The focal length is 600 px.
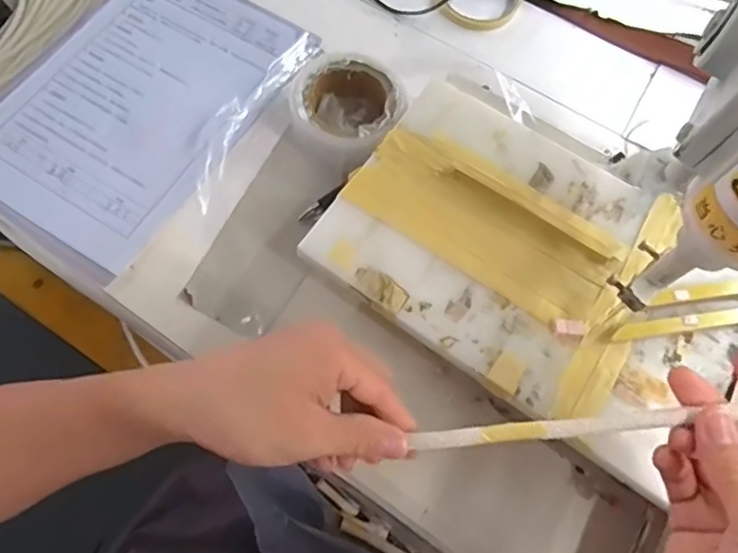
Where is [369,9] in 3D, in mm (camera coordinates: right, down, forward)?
(0, -277, 590)

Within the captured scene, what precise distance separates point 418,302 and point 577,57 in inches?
13.30

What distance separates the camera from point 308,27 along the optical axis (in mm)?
579

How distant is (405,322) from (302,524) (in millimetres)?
214

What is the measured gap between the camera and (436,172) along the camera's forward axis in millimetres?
472

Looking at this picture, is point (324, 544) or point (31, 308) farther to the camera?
point (31, 308)

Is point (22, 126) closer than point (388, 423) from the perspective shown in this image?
No

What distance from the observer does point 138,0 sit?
572 millimetres

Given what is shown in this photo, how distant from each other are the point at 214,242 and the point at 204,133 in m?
0.104

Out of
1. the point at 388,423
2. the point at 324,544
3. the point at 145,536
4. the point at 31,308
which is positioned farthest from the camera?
the point at 31,308

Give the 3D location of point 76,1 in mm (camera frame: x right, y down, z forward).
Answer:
(-410, -384, 778)

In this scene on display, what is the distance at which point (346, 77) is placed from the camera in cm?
52.3

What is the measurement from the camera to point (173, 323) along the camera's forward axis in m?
0.482

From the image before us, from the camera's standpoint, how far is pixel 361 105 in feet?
1.792

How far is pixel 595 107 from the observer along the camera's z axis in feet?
1.932

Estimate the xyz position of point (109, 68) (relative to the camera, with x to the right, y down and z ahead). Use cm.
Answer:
(-24.7, -19.8, 54.1)

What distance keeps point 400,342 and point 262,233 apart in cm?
14.4

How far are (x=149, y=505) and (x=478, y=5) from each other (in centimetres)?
60.0

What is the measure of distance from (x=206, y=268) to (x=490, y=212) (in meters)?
0.232

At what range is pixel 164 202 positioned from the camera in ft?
1.680

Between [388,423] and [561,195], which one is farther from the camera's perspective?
[561,195]

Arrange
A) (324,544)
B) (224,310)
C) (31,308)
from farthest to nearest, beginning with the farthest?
(31,308) > (324,544) > (224,310)

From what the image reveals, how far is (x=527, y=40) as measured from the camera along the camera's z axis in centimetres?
59.8
